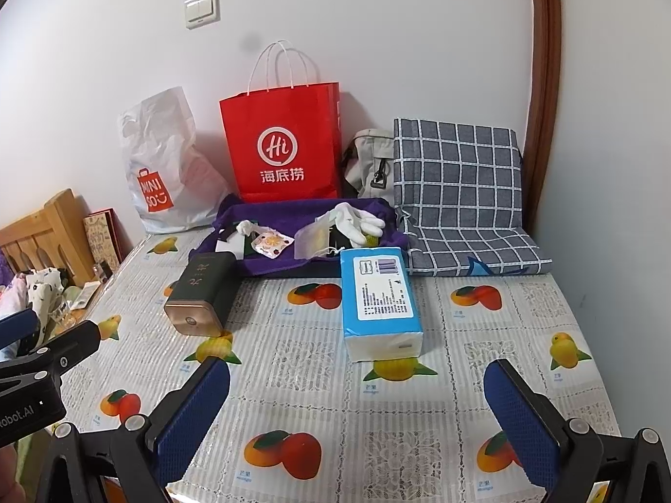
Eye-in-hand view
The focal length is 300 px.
Suppose the blue box at pixel (381,325) exactly fills one box and the grey checked cushion at pixel (457,176) exactly fills another. Which box holds the blue box at pixel (381,325), the smaller box or the bigger box? The smaller box
Of two statements, 'the grey checked cushion at pixel (457,176) is left of the centre' and 'the grey checked cushion at pixel (457,176) is right of the centre', which is true, the first or the second? The second
